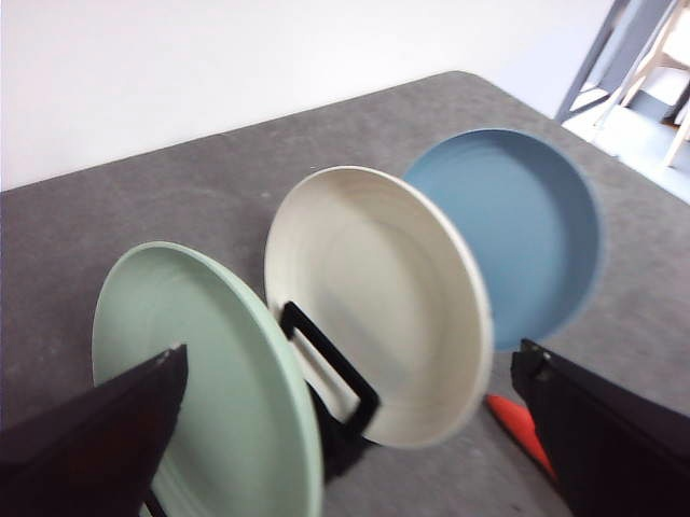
- How far ahead along the tool axis is the plate at (362, 252) from the TCP?
- 0.223 metres.
- For the plate at (362, 252), what's the left/right correction for the gripper?
- Right by 0.007 metres.
